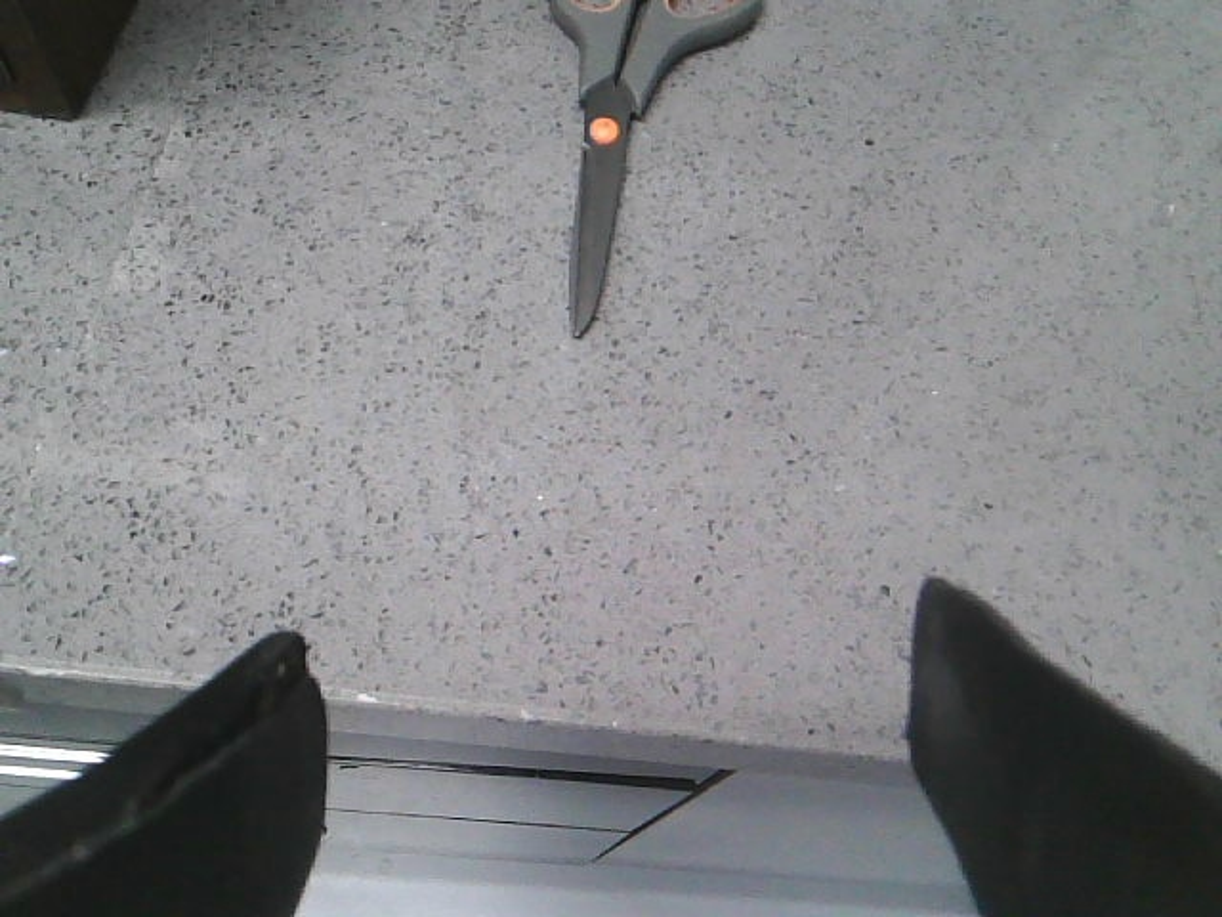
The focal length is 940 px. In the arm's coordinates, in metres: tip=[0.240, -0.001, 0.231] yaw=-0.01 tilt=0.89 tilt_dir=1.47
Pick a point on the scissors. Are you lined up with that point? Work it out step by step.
Scissors: pixel (631, 39)
Going straight down, the gripper lands at: (575, 834)
Gap right in the image ≈ 0.020 m
Gap up in the image ≈ 0.269 m
Image right, in the arm's axes = (cos(yaw), sin(yaw)) = (cos(-0.01), sin(-0.01)) = (1.000, -0.010)
Image up, in the arm's axes = (-sin(yaw), cos(yaw)) = (0.010, 1.000)
Move = gap right · image right + gap up · image up = 0.020 · (1.000, -0.010) + 0.269 · (0.010, 1.000) = (0.023, 0.269) m
Target = tip + move = (0.240, -0.001) + (0.023, 0.269) = (0.263, 0.268) m
Distance to move = √(0.023² + 0.269²) = 0.270 m
Lined up (within 0.02 m)? 0.270 ≥ 0.02, so no
